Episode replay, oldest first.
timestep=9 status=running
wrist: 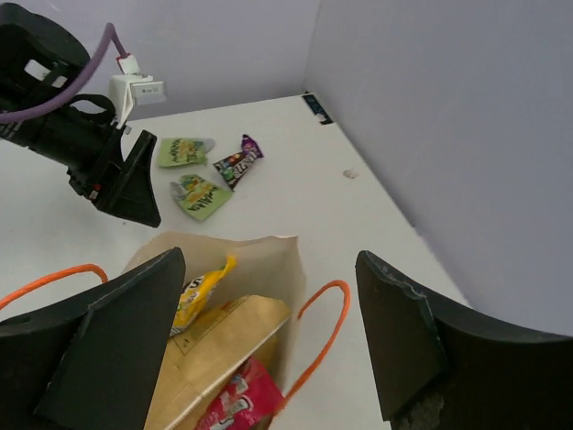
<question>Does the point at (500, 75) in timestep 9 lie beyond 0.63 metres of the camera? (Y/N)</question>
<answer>N</answer>
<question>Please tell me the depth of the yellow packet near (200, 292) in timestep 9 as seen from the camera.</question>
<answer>About 0.301 metres</answer>
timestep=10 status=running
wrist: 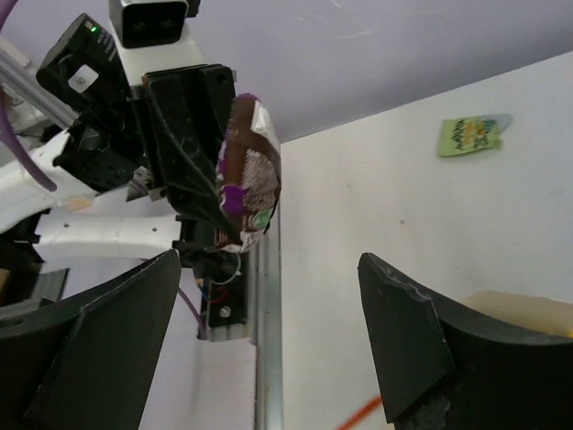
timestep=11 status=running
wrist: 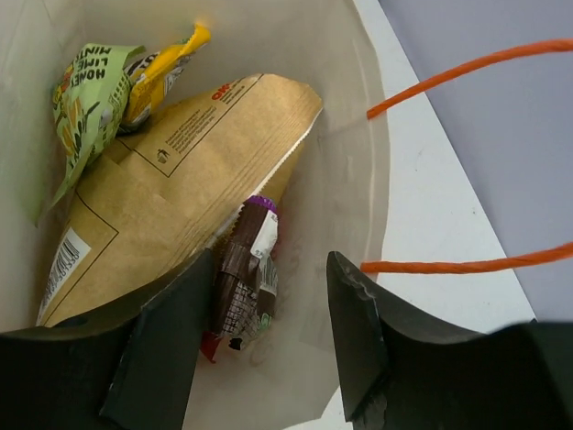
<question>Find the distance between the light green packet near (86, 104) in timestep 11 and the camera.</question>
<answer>About 0.155 metres</answer>
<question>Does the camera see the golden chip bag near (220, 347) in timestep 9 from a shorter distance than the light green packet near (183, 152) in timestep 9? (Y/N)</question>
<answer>Y</answer>
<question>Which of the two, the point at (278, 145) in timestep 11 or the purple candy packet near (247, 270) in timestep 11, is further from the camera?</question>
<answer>The point at (278, 145) in timestep 11</answer>
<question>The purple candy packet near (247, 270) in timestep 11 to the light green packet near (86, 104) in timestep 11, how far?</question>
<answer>About 0.100 metres</answer>
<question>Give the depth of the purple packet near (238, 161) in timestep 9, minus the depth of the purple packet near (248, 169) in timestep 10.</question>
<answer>0.485 metres</answer>
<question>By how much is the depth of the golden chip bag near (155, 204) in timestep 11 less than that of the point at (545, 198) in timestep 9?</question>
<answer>0.295 metres</answer>
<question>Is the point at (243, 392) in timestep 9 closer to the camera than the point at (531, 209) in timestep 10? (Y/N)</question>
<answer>Y</answer>
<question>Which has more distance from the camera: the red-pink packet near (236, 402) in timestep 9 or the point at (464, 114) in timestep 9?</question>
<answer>The point at (464, 114) in timestep 9</answer>
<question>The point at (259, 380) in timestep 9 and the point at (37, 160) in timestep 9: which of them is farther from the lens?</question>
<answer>The point at (37, 160) in timestep 9</answer>
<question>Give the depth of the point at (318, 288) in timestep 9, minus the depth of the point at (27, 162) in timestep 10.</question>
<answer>0.217 metres</answer>
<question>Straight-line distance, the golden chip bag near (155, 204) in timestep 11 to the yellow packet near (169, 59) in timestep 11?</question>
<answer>About 0.080 metres</answer>
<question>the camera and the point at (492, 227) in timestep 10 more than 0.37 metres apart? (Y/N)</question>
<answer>Y</answer>
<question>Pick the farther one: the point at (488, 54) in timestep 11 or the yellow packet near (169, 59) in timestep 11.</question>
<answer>The point at (488, 54) in timestep 11</answer>
